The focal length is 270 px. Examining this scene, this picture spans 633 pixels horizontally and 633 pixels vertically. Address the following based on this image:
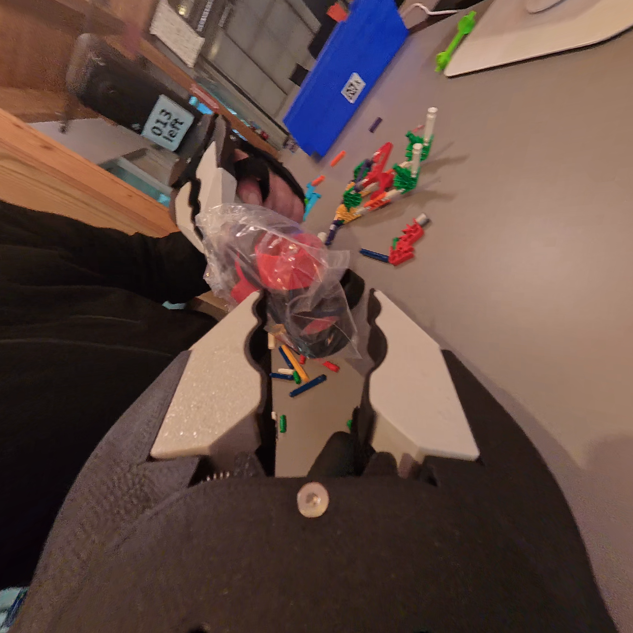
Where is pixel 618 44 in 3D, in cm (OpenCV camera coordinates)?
(19.5, -17.6, 17.1)

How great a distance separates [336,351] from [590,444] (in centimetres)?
11.7

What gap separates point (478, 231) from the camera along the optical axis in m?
0.194

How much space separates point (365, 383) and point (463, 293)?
0.136m

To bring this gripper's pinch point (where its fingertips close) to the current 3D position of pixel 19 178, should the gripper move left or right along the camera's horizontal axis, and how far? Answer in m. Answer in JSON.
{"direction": "left", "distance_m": 0.751}

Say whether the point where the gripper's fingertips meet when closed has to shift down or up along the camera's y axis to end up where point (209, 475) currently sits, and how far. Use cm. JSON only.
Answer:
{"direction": "down", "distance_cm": 5.3}

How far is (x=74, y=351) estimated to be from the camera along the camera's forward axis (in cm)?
28.0

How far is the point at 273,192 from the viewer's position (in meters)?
0.252

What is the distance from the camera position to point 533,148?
188 millimetres

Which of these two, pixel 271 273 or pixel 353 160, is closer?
pixel 271 273

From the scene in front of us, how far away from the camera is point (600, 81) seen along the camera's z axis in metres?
0.170

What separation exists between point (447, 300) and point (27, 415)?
14.49 inches

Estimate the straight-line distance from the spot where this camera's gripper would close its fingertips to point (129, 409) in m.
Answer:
0.104

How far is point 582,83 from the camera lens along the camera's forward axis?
17.9cm

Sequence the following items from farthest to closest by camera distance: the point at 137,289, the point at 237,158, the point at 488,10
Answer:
the point at 137,289 > the point at 488,10 > the point at 237,158

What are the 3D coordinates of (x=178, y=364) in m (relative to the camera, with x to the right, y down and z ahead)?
(-0.044, 0.015, 0.084)

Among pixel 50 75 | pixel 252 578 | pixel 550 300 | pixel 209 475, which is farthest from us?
pixel 50 75

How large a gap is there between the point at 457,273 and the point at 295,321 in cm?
12.8

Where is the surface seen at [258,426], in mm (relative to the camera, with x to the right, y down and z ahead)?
(-16, 29, 71)

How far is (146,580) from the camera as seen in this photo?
0.040 meters

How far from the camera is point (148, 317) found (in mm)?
381

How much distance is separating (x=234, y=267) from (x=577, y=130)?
23.2 cm

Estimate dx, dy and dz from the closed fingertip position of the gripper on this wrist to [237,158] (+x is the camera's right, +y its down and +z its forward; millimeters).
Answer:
(-65, -115, 65)

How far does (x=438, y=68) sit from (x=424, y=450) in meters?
0.466

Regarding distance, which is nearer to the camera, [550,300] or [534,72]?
[550,300]

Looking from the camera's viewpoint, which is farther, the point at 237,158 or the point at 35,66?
the point at 35,66

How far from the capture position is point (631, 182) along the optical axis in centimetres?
13.5
